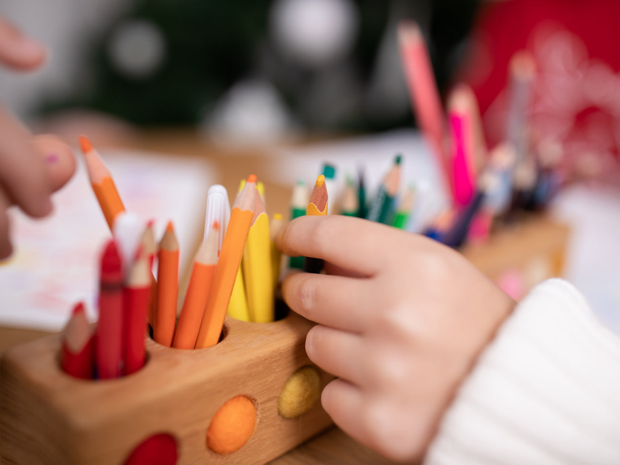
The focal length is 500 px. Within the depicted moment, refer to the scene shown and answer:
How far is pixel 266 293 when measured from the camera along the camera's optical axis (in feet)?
0.83

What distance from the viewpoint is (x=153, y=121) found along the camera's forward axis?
1.25 meters

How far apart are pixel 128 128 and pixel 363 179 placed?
0.93m

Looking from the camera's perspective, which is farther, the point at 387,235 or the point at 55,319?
the point at 55,319

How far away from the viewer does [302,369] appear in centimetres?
25

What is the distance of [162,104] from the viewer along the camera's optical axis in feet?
4.03

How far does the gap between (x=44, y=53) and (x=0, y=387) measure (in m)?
0.16

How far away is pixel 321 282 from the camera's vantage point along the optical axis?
23 cm

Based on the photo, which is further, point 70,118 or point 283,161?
point 70,118

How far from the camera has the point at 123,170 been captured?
73 cm

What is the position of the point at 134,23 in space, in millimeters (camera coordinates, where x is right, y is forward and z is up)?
(-410, 1175, 488)

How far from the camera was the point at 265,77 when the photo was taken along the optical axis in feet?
4.18

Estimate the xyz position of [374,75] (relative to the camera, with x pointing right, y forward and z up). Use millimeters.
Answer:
(177, 1366, 427)

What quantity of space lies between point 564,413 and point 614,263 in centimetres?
45

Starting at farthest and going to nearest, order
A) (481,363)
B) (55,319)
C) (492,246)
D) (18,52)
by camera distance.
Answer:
(492,246)
(55,319)
(18,52)
(481,363)

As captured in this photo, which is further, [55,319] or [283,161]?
[283,161]

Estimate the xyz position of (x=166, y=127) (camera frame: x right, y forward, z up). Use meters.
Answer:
(-0.36, 1.25, 0.26)

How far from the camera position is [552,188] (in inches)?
19.5

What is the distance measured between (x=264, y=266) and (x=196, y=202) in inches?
14.1

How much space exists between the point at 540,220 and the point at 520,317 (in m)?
0.31

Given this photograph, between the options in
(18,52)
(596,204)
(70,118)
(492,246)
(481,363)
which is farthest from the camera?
(70,118)

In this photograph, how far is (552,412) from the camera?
0.66ft

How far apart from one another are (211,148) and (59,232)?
45 cm
